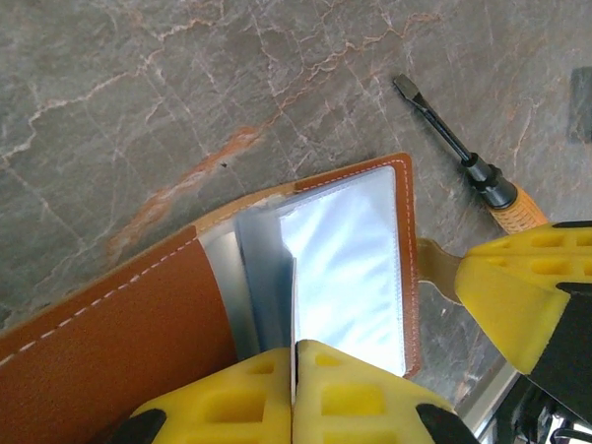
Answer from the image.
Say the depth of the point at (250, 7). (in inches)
4.2 in.
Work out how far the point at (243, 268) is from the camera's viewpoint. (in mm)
Depth: 111 mm.
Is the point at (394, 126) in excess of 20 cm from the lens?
No.
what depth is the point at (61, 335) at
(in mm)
Roughly 76 mm from the viewpoint.
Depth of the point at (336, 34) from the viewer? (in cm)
Estimated at 13.0 cm.
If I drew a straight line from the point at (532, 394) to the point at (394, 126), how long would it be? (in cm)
~29.1 cm
